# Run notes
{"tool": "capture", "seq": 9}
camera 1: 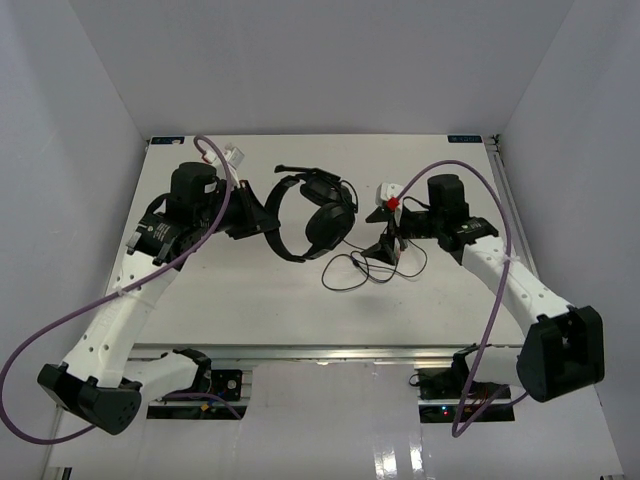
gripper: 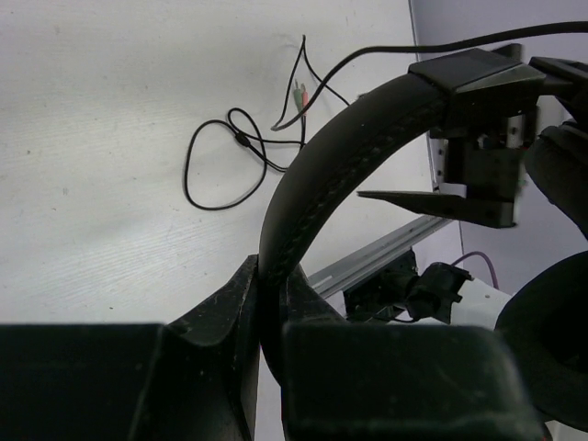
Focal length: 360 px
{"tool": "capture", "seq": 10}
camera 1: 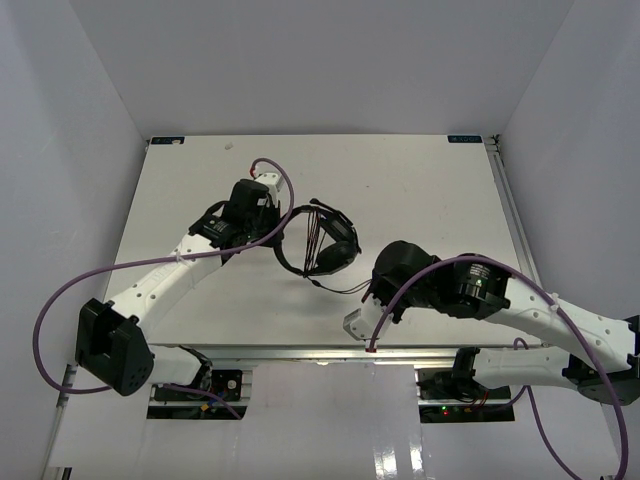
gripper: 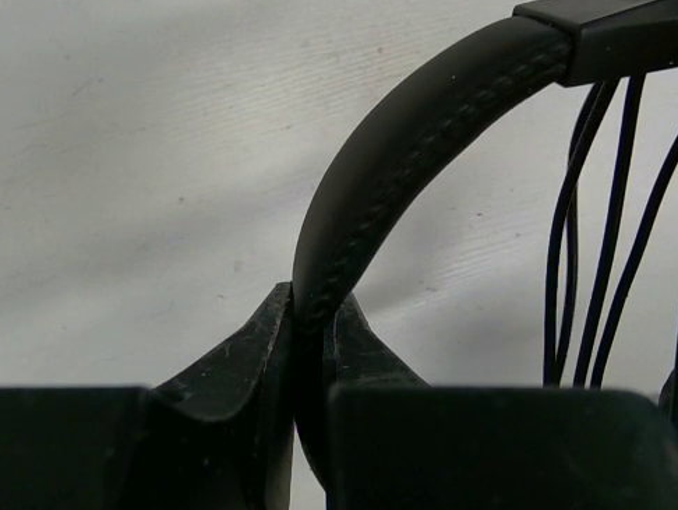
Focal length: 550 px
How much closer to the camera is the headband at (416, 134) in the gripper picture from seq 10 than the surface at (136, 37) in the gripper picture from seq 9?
28.1 cm
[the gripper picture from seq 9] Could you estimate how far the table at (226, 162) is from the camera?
45.4 cm
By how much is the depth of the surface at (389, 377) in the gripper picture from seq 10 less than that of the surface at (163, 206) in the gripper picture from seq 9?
32.3 cm
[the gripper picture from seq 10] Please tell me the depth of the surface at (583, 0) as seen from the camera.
10.1 cm
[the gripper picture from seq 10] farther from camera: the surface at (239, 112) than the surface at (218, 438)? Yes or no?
yes
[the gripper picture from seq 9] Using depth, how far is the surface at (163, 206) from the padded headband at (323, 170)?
34.3 cm
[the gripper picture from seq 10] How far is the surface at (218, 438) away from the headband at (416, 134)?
6.5 cm
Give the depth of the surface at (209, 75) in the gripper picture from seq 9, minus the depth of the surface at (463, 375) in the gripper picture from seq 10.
10.0 cm
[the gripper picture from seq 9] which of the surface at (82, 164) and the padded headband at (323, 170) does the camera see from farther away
the surface at (82, 164)
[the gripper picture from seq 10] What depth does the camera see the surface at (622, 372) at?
35.7 cm
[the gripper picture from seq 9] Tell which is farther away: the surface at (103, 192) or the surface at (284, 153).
the surface at (284, 153)
